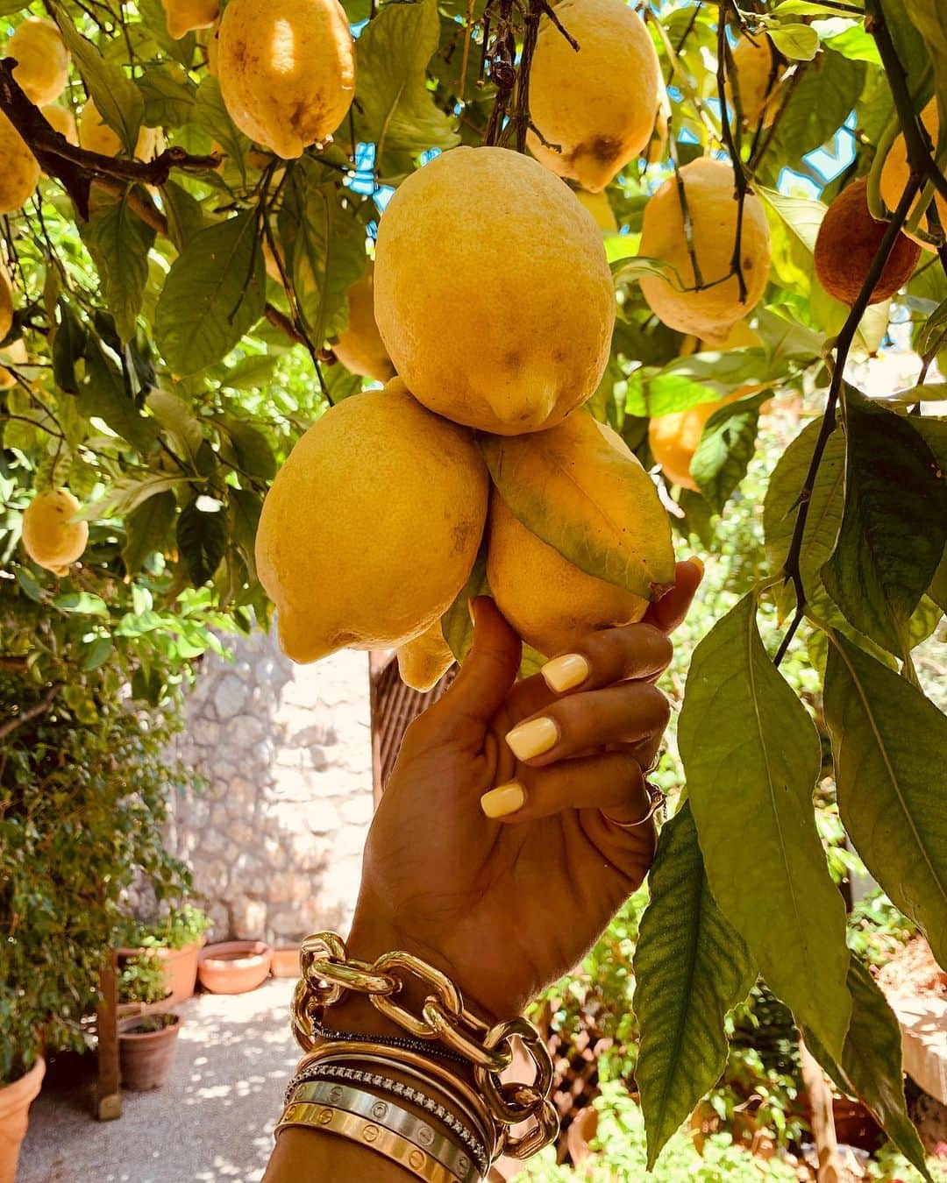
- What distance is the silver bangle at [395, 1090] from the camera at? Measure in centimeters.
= 45.6
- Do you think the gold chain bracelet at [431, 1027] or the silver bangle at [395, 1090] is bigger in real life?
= gold chain bracelet
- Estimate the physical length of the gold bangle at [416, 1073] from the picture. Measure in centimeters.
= 6.3
